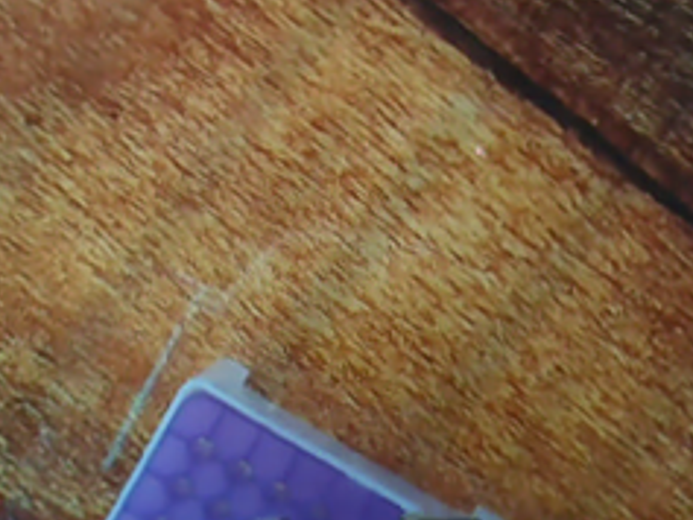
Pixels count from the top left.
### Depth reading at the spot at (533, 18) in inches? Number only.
12.2

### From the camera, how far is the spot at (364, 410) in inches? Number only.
12.5

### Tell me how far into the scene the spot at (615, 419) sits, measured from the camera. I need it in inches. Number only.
12.4

